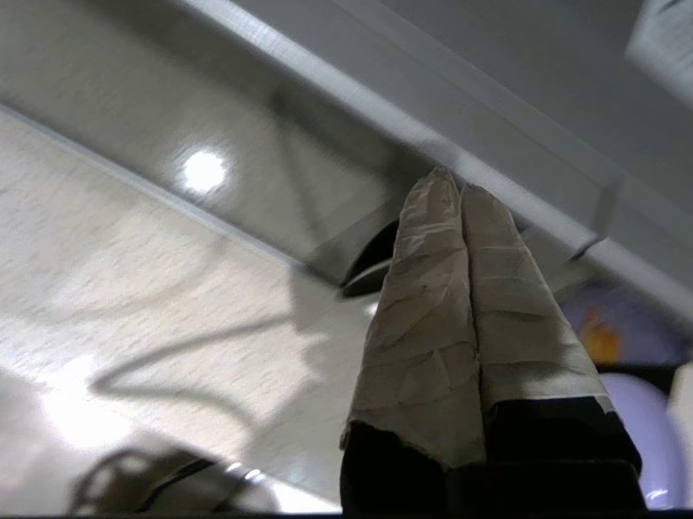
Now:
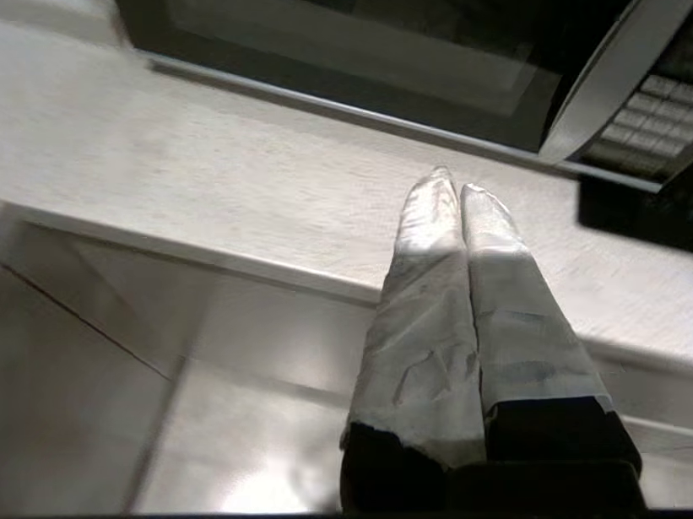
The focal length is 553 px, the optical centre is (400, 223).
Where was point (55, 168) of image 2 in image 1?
out of view
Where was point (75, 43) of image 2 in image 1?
out of view
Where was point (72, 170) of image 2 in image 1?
out of view
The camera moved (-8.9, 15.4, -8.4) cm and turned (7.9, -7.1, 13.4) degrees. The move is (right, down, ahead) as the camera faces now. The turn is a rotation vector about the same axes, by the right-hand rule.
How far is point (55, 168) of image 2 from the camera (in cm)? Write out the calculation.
In image 1: out of view, so can't triangulate
Depth by eye ≈ 44.1 cm
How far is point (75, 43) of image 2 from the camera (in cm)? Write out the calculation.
In image 1: out of view, so can't triangulate
Depth by eye ≈ 48.9 cm
